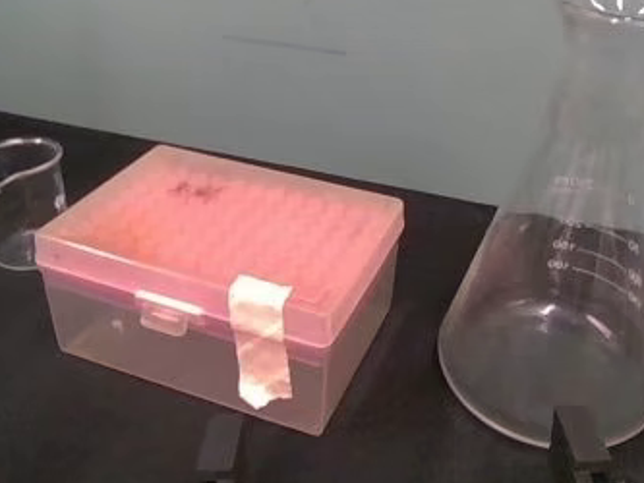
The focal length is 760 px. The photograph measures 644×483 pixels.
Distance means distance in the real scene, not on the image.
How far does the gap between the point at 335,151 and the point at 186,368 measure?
1.550ft

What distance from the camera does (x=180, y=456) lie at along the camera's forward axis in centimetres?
26.7

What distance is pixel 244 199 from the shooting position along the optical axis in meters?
0.307

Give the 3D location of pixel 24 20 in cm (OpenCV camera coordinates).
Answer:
(-30.3, -22.6, 76.8)

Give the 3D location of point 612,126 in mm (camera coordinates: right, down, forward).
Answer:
(89, -35, 226)

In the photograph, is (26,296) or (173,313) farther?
(26,296)

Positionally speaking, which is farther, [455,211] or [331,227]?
[455,211]

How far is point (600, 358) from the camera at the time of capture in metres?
0.290

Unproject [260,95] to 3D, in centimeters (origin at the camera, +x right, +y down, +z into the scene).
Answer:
(-5.9, -14.0, 72.2)

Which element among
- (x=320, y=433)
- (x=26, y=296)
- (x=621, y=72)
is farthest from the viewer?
(x=26, y=296)

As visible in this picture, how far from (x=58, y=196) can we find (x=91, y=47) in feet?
1.528

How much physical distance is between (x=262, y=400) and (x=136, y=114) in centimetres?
57.5

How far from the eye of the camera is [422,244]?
0.372m

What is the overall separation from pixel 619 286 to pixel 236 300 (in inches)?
5.19

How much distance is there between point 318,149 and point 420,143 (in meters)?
0.103

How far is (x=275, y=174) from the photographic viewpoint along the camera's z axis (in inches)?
12.72

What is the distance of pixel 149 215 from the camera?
0.963 feet

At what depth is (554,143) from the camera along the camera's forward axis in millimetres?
242

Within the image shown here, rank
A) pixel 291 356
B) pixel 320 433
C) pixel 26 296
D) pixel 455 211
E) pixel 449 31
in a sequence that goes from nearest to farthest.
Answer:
pixel 291 356 → pixel 320 433 → pixel 26 296 → pixel 455 211 → pixel 449 31

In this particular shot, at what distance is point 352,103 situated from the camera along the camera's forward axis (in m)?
0.693

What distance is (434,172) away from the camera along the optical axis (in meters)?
0.704

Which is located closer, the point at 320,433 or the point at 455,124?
the point at 320,433

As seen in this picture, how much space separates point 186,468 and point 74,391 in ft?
0.189
